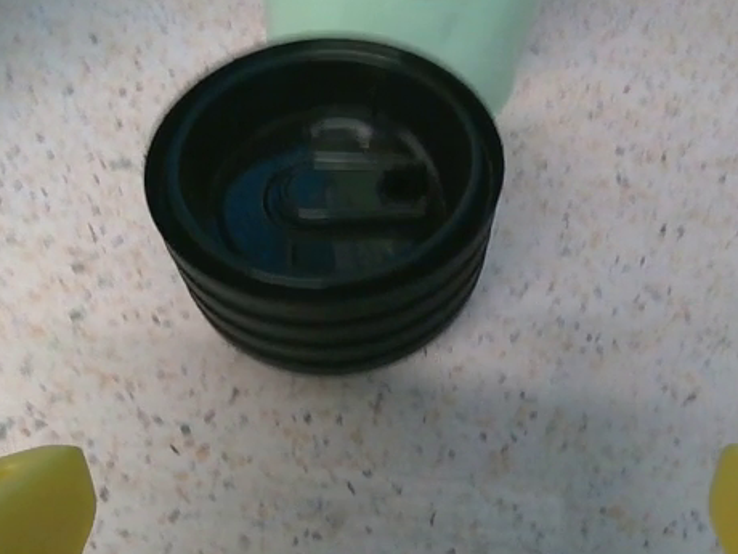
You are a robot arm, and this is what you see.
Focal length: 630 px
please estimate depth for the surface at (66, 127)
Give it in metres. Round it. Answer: That's 0.23 metres.
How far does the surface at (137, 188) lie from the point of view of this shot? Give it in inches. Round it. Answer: Estimated at 9 inches.
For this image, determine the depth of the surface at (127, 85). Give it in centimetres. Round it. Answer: Looks like 25 centimetres.
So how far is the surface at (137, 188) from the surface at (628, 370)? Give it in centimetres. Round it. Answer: 17 centimetres
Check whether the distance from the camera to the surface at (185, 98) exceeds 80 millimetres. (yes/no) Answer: yes
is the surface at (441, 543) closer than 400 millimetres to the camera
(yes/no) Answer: yes
